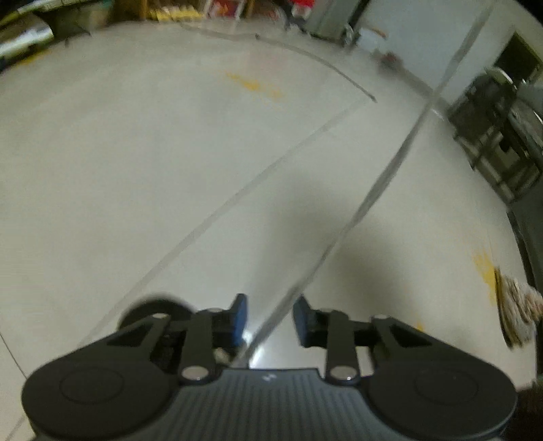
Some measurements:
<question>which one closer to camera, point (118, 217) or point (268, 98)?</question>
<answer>Point (118, 217)</answer>
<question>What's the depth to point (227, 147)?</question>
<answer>35.3 centimeters</answer>
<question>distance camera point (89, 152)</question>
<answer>26.4 centimeters</answer>
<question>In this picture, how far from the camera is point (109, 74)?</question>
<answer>38.2 centimeters</answer>
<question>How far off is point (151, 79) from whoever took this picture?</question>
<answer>40.8 centimeters</answer>
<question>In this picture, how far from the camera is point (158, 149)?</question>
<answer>30.6 centimeters</answer>
